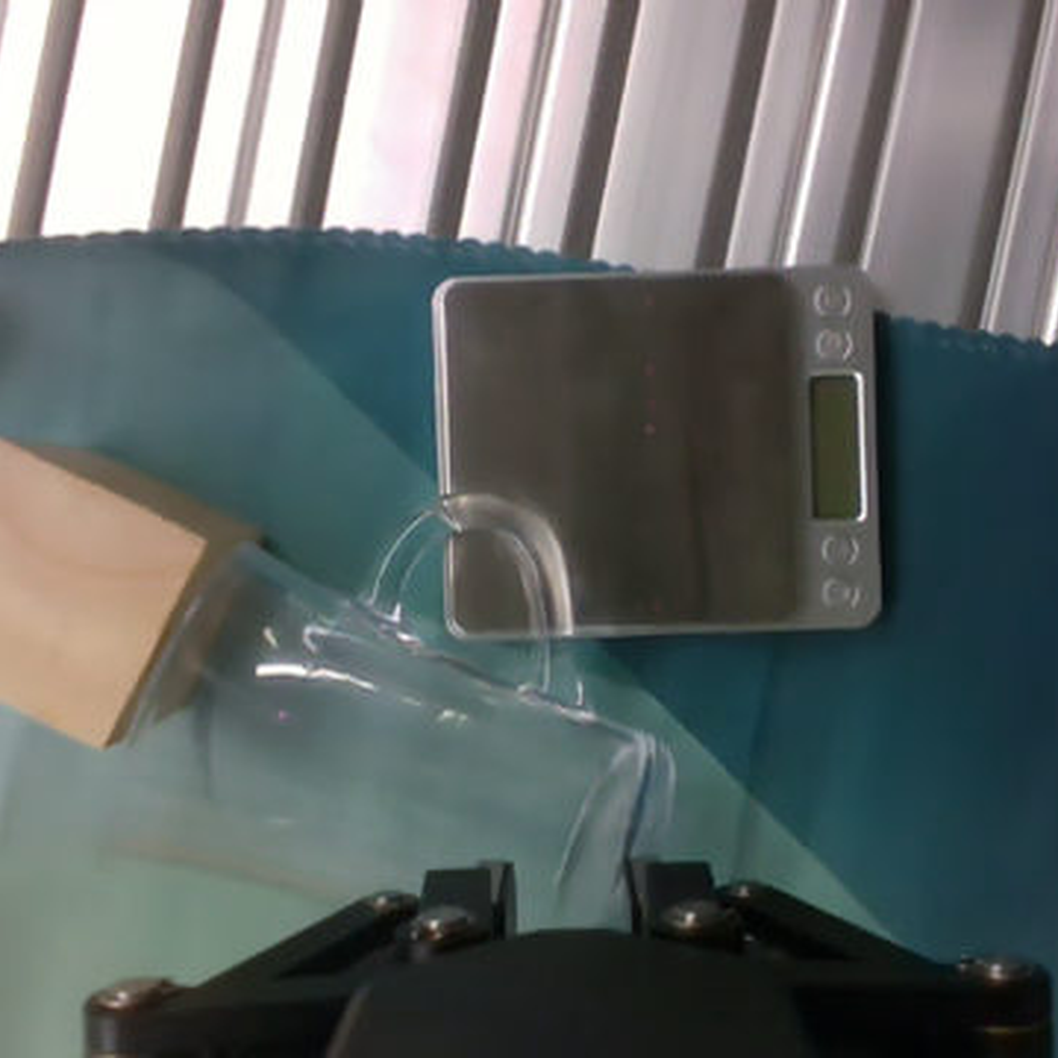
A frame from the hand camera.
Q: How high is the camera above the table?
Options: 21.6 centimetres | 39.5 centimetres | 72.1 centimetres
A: 39.5 centimetres
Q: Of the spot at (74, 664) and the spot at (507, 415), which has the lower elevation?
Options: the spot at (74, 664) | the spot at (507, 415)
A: the spot at (507, 415)
